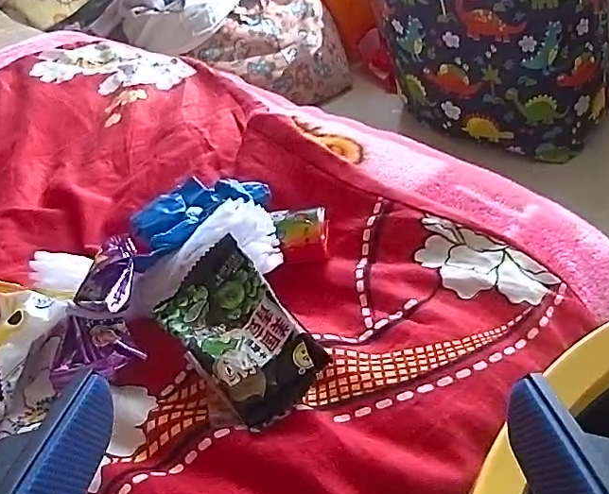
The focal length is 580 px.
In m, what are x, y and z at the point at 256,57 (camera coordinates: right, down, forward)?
(-0.117, -0.461, 1.359)

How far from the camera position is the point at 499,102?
1.133 metres

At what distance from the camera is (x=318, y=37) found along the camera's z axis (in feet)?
4.805

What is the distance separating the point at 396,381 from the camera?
0.247 meters

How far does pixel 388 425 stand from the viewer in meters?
0.236

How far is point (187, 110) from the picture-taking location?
17.30 inches

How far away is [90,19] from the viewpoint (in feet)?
4.927

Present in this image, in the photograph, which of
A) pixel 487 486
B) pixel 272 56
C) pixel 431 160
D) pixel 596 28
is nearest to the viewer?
pixel 487 486

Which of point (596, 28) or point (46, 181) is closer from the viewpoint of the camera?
point (46, 181)

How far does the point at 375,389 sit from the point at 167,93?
339 mm

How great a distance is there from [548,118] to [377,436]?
1.067 m

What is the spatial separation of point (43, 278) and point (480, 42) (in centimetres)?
100.4

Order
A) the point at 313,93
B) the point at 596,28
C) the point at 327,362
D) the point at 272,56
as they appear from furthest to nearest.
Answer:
the point at 313,93 → the point at 272,56 → the point at 596,28 → the point at 327,362

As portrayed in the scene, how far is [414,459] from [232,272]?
0.113 metres

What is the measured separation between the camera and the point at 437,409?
237 mm

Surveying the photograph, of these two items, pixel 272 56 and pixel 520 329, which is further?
pixel 272 56

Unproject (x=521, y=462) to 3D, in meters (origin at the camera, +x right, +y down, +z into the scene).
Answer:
(0.043, 0.043, 0.104)

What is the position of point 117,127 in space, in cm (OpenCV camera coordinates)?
(-14.8, -9.4, 43.7)

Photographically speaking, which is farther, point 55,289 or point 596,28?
point 596,28

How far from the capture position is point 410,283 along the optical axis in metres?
0.291

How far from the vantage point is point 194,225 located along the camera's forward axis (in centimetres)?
27.6

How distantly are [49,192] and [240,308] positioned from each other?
215 millimetres

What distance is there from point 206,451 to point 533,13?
1.024 m
